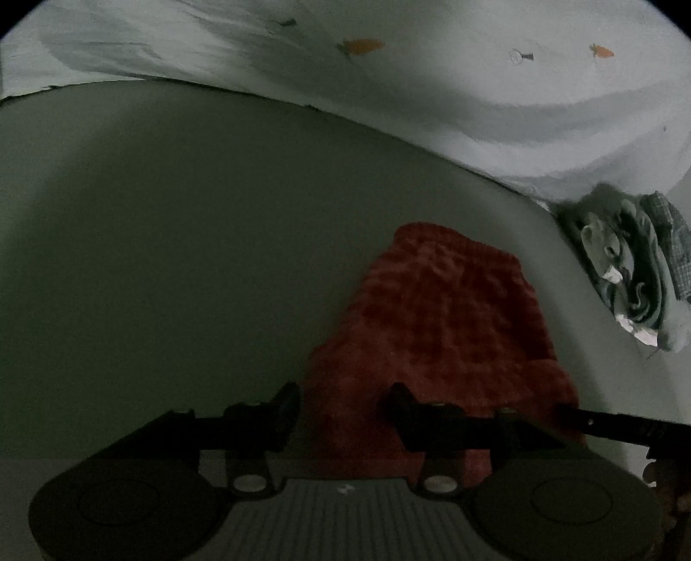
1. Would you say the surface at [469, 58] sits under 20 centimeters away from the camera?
no
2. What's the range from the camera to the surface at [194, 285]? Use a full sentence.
The estimated depth of the surface at [194, 285] from the camera is 18.9 centimeters.
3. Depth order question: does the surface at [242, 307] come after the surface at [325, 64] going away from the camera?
no
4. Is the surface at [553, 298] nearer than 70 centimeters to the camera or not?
yes
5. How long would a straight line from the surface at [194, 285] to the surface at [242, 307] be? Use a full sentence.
Measured in 3D, the distance from the surface at [194, 285] to the surface at [242, 307] is 3.6 centimeters.
